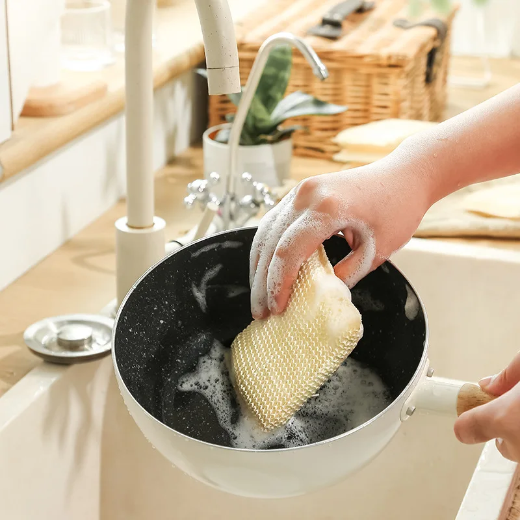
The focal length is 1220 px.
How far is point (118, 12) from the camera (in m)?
1.527
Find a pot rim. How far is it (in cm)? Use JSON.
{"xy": [246, 450], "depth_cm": 74.0}
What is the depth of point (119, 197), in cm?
130.4
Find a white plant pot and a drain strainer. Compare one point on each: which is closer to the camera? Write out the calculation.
White plant pot: at (247, 159), depth ~ 125.9 cm
Drain strainer: at (70, 337), depth ~ 96.8 cm
Compare the depths: 96.8 < 125.9
Closer: drain strainer
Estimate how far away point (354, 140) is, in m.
1.322
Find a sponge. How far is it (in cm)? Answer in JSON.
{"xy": [296, 344], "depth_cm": 83.5}
